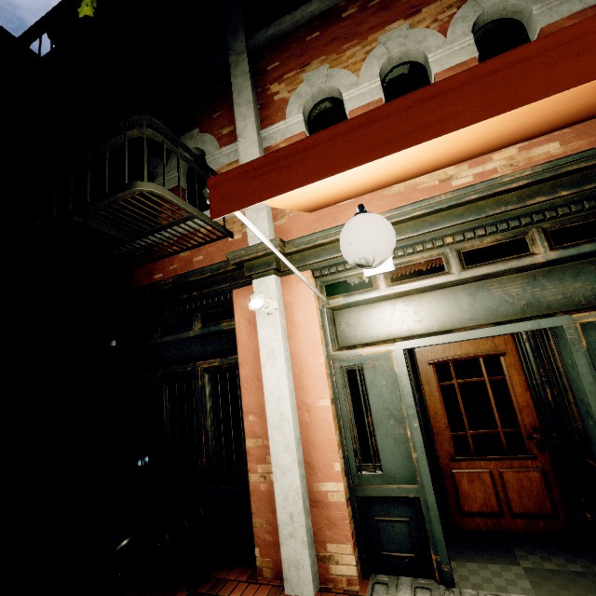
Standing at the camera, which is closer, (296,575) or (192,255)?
(296,575)

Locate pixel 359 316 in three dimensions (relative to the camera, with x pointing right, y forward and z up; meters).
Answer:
(0.69, 3.33, -0.20)

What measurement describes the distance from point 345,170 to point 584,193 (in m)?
2.64

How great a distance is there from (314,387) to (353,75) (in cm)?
374

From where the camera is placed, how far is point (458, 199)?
279 cm

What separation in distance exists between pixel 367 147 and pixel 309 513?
3261 millimetres

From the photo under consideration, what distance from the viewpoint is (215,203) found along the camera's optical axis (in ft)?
5.04

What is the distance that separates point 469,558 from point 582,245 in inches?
133

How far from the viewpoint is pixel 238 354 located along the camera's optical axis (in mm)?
3594

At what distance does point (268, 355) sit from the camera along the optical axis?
327 cm

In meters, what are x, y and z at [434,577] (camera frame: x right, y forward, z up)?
(1.21, 2.64, -2.48)

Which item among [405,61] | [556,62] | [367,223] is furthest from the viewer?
[405,61]

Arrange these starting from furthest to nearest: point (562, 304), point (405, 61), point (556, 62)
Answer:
point (405, 61), point (562, 304), point (556, 62)

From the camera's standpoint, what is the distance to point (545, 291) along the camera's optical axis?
274 centimetres

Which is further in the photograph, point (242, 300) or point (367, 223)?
point (242, 300)

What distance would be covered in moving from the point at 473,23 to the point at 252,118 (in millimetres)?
2659

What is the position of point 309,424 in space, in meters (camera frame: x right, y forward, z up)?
(0.12, 3.13, -1.33)

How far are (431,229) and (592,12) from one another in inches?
97.5

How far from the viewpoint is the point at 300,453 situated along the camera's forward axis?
10.0 feet

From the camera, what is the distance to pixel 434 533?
265cm

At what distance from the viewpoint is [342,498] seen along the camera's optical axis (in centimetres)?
289

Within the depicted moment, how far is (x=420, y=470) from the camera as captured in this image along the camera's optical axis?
280cm

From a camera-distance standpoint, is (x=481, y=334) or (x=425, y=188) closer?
(x=481, y=334)
